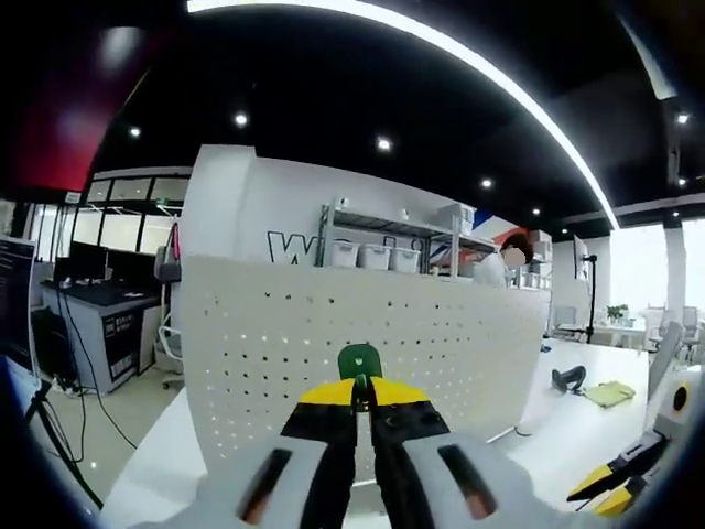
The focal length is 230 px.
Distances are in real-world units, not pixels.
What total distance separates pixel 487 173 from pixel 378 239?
2008mm

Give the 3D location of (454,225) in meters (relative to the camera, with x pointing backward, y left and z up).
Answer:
(-2.616, -1.162, 0.538)

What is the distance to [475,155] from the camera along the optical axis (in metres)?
2.617

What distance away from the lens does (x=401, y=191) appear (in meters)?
3.173

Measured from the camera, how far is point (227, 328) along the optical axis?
0.241 metres

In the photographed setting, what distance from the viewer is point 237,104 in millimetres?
1864

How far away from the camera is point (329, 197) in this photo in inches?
110.69

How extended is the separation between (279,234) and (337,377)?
253.9cm

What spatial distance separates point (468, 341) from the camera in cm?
34.6

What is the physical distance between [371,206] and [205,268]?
9.518 feet

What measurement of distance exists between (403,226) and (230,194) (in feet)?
6.578

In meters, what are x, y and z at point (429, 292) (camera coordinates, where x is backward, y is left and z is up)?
(-0.322, -0.101, -0.032)

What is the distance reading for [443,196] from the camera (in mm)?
3440

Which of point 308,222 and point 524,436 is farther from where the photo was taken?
point 308,222

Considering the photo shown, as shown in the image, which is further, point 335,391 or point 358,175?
point 358,175

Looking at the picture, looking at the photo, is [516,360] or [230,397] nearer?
[230,397]

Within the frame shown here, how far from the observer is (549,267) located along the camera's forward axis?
11.955 ft
